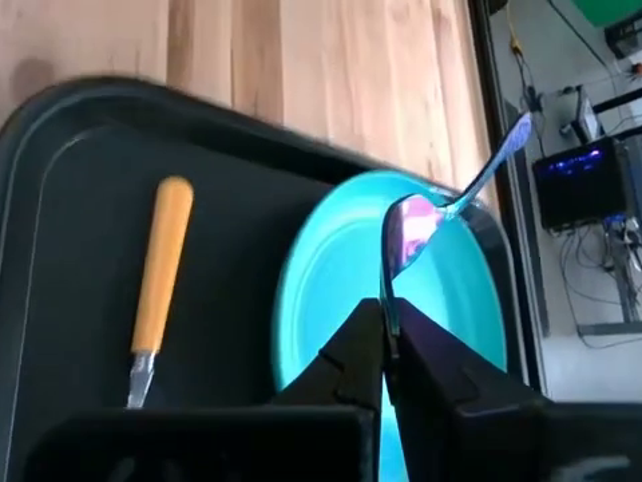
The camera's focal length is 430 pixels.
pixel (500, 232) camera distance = 46.5 cm
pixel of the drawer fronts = Not in the image
